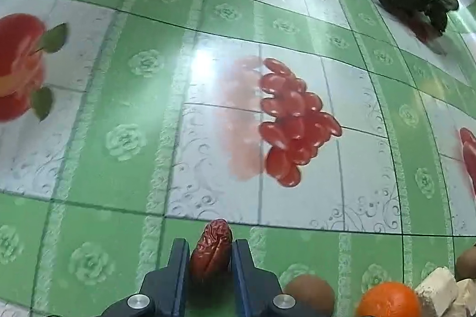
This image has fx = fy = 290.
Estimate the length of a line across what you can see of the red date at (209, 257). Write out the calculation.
Actual span ≈ 3.0 cm
Opposite edges: (205, 285), (216, 219)
Span in the image = √((216 - 205)² + (285 - 219)²) = 67 px
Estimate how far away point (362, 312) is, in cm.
11.4
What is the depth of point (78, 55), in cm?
15.7
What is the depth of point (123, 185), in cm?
14.1
